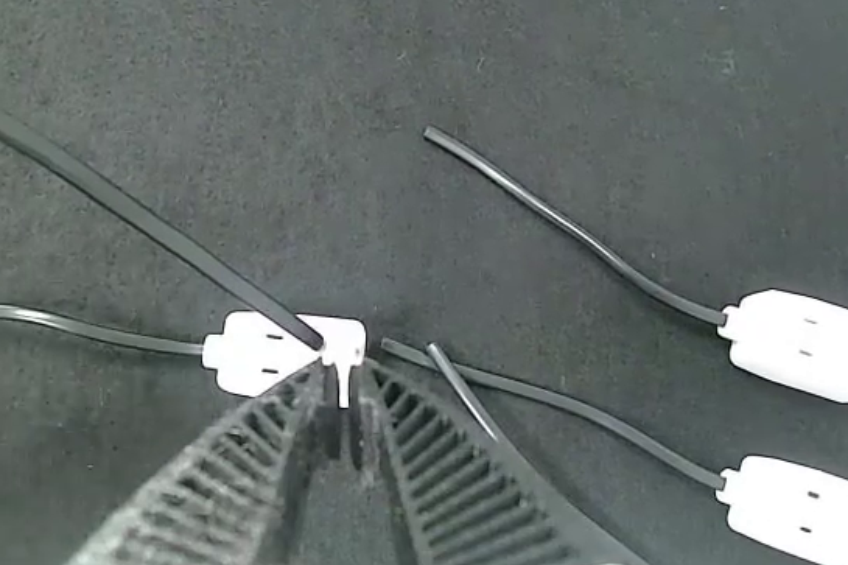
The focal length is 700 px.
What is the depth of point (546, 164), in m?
0.276
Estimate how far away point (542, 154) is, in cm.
27.7
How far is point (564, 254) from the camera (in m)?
0.269
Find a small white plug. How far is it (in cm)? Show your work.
Location: (805, 512)
Opposite edges: (797, 557), (826, 473)
Size in the image = √((826 - 797)² + (557 - 473)²) = 89 px
Actual size ≈ 2.9 cm
Distance from the camera = focal length · actual size / size in the image = 700 · 2.9 / 89 = 22.8 cm
